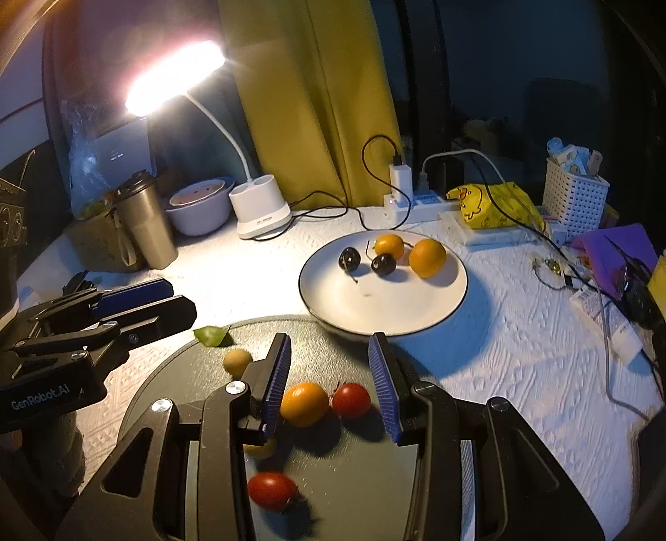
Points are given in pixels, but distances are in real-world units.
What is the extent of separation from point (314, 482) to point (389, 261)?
226 mm

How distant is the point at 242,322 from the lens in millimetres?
269

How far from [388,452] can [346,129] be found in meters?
0.425

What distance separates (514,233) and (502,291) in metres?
0.116

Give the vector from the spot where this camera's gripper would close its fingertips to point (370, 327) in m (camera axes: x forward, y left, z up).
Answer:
(0.106, -0.037, -0.015)

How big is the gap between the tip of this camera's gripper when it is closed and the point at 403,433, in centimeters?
6.9

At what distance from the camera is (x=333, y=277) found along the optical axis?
0.300 meters

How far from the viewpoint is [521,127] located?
1.194 feet

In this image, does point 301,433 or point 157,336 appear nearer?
point 157,336

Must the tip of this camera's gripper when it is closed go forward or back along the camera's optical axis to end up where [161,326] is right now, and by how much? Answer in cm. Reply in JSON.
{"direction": "back", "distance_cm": 2.2}

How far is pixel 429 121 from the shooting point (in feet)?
1.248

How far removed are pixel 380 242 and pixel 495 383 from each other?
0.663ft

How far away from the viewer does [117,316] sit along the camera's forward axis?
9.0 cm

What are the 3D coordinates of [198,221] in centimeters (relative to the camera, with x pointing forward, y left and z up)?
(41.9, 23.9, 9.4)

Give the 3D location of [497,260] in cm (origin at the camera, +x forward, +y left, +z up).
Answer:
(28.5, -22.1, 1.6)

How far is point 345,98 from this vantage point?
0.332m

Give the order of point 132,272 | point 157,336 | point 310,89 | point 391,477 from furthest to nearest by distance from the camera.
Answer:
point 132,272
point 310,89
point 391,477
point 157,336

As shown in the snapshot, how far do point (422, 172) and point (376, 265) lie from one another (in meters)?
0.220

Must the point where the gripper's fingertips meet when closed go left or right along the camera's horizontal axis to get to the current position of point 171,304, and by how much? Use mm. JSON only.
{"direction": "left", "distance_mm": 82}

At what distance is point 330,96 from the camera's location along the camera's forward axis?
33.4cm

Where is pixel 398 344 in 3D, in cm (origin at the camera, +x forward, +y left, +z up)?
(22.0, -6.3, -6.5)

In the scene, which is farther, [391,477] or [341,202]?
[341,202]

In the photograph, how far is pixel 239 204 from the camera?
431 millimetres

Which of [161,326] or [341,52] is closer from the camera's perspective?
[161,326]

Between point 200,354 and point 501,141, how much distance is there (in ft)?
2.093

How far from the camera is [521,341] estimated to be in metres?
0.190

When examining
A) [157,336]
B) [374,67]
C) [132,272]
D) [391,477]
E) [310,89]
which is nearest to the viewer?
[157,336]
